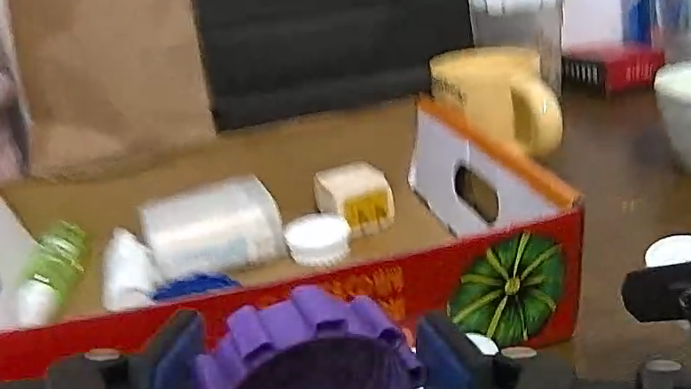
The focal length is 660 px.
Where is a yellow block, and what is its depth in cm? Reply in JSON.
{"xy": [357, 197], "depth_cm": 44.0}
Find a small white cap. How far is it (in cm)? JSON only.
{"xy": [318, 239], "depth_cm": 41.7}
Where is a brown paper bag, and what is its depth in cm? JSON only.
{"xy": [105, 33], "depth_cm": 64.0}
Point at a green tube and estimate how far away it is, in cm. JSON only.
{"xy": [49, 281], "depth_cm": 38.9}
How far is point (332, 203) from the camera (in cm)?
44.5
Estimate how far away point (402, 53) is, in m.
0.63
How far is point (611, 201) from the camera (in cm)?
43.6
